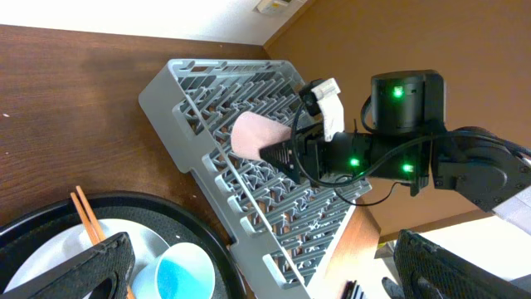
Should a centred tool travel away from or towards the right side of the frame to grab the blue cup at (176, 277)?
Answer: away from
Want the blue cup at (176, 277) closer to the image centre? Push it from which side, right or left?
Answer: left
